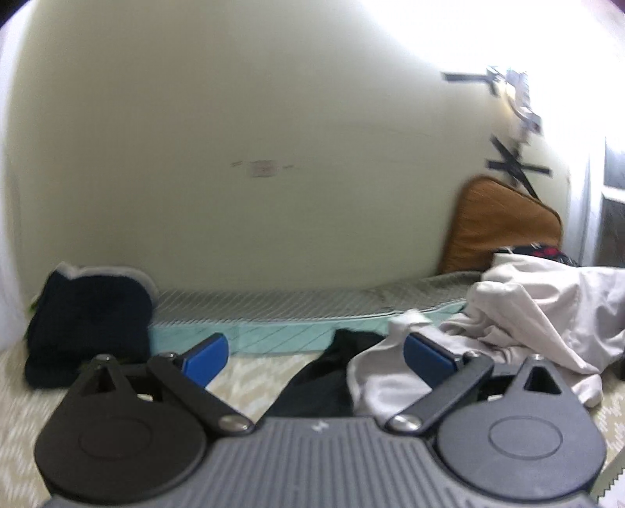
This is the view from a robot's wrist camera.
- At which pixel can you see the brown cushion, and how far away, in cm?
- (504, 227), 54.3 centimetres
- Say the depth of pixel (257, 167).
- Close to 41.6 centimetres.
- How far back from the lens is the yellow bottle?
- There isn't a yellow bottle in this view.
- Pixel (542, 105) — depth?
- That's 49.6 centimetres.
